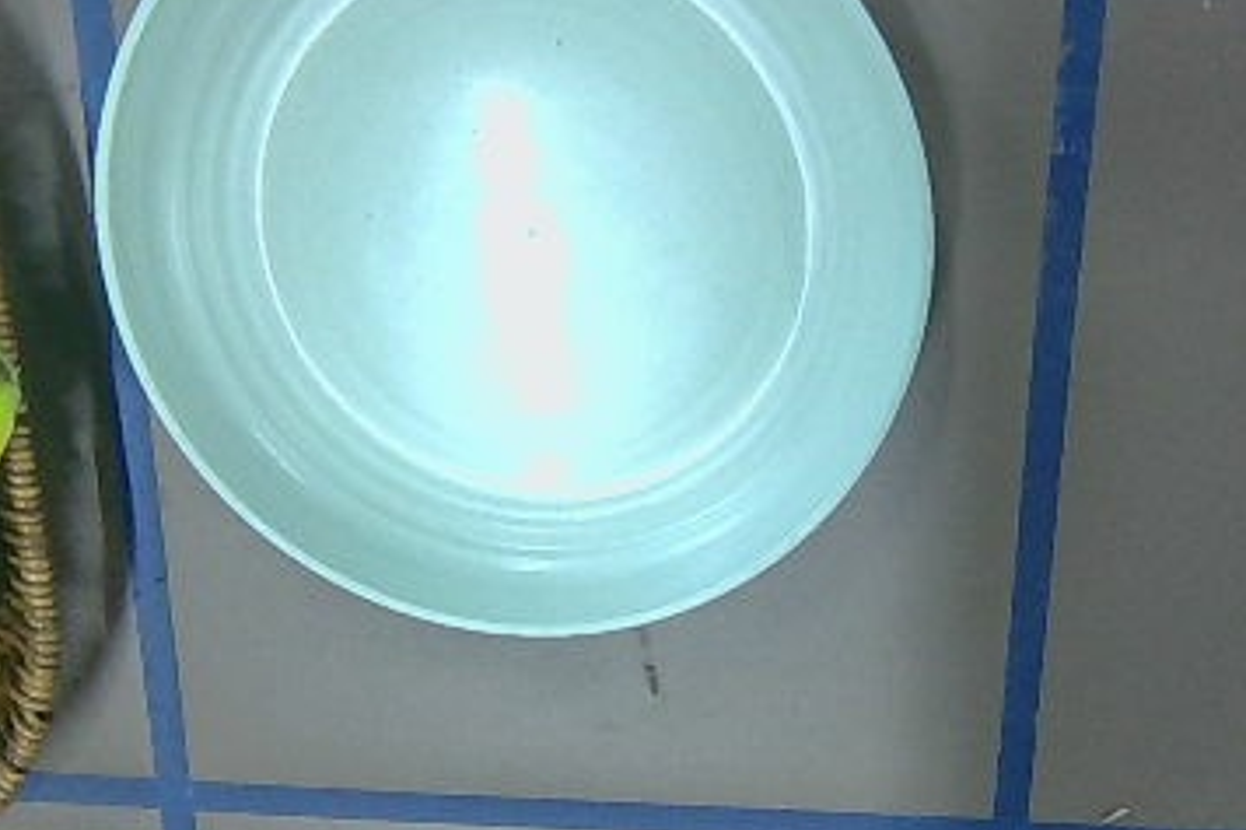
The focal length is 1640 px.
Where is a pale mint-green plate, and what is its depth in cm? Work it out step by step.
Position in the image: (512, 176)
Opposite edges: (99, 215), (929, 215)
Apparent size = 929 - 99 = 830 px
Physical size ≈ 19.4 cm
Depth = focal length × physical size / apparent size = 1640 × 19.4 / 830 = 38.3 cm
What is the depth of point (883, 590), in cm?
43.7
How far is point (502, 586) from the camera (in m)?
0.42
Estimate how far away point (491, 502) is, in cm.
41.9
